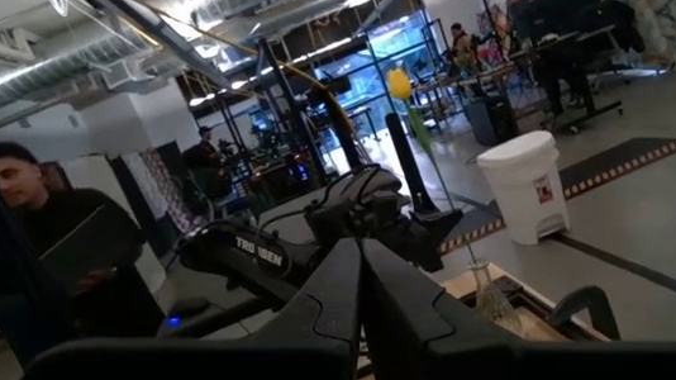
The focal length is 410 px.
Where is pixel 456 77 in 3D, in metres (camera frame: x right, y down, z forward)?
(1.508, -1.435, 5.307)

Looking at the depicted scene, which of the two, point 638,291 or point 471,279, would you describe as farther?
point 638,291

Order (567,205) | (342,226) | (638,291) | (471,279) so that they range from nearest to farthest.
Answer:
1. (342,226)
2. (471,279)
3. (638,291)
4. (567,205)

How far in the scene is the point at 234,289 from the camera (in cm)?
117.7

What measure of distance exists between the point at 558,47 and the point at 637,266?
10.013ft

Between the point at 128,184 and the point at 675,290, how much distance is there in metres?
5.114

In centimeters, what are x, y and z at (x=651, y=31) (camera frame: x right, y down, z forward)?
(378.4, -192.4, 506.0)

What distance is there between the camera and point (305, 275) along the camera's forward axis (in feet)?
2.228

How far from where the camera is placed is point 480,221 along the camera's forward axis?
316.3 centimetres

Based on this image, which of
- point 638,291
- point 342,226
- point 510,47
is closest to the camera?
point 342,226

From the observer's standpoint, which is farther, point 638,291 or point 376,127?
point 376,127

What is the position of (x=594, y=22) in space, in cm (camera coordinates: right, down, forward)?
(282.5, -185.3, 459.3)

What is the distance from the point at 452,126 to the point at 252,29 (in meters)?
2.893

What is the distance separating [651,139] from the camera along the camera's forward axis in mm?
3343

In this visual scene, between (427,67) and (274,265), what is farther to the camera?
(427,67)

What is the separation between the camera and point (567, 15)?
4482mm

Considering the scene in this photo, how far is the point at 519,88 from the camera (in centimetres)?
480.3

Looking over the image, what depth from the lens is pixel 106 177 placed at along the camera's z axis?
4.599m

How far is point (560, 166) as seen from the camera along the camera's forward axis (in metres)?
3.522

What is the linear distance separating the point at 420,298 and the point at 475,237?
10.026 feet

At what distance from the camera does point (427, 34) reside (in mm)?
5362

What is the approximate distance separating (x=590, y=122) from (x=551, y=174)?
2.358 m

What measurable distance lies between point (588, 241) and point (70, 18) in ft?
15.861
